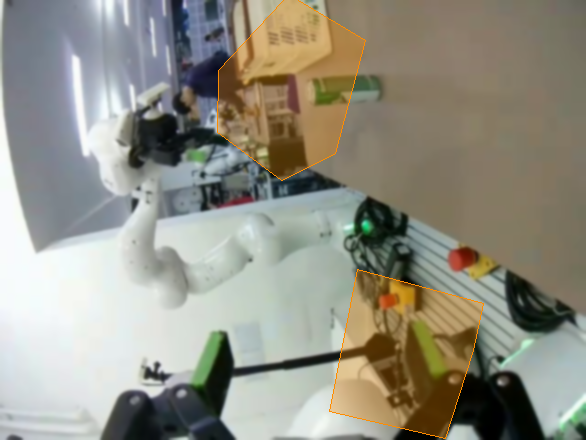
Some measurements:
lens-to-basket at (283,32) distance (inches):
28
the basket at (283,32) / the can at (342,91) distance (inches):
11
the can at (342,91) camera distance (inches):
23
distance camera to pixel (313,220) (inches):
41
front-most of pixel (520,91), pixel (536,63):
pixel (536,63)
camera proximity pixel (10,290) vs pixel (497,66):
pixel (497,66)
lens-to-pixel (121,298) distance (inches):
59
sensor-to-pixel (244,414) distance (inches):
65
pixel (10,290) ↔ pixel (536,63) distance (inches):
89
